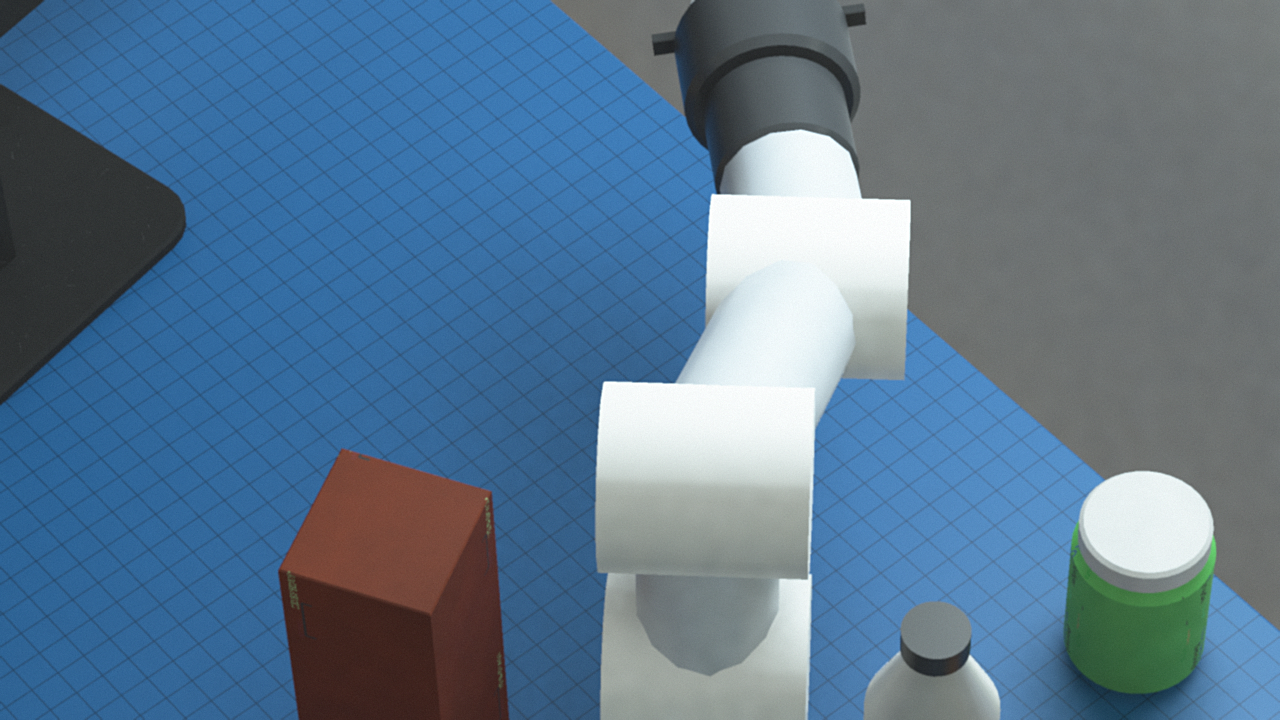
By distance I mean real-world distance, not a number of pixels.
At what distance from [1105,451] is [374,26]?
727 mm

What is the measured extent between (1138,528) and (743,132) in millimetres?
254

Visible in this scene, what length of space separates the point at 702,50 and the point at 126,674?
40.1 centimetres

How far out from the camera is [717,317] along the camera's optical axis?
1.965 metres

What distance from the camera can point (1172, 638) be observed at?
209.1cm

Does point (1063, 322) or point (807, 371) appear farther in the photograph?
point (1063, 322)

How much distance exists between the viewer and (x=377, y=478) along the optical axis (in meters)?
1.974

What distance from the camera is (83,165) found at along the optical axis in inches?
91.93

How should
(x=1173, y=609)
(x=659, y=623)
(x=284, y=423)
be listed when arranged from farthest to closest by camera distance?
(x=284, y=423), (x=1173, y=609), (x=659, y=623)

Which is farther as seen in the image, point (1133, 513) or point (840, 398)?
point (840, 398)

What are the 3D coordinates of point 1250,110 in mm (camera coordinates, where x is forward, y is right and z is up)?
(2582, 346, 141)

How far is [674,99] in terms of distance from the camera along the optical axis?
124.39 inches

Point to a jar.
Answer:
[1139, 583]

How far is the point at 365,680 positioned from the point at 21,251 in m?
0.416

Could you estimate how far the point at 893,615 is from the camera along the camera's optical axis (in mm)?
2159

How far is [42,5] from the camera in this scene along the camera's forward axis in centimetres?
242.0

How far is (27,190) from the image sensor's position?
232.5 centimetres

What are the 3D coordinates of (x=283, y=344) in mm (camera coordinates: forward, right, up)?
(2271, -178, 8)
